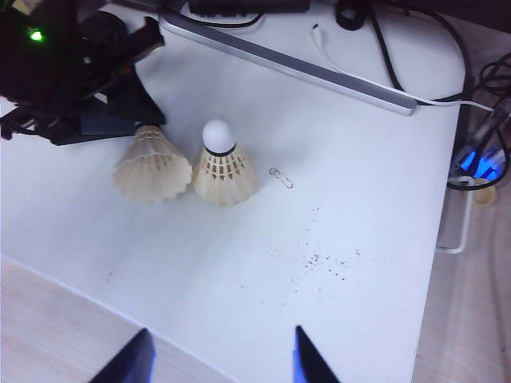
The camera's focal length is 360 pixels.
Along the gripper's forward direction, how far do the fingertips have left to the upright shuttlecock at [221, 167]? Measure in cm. ~20.5 centimetres
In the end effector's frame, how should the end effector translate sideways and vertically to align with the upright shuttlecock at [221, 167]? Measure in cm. 2.8 centimetres to the left; 6.1 centimetres down
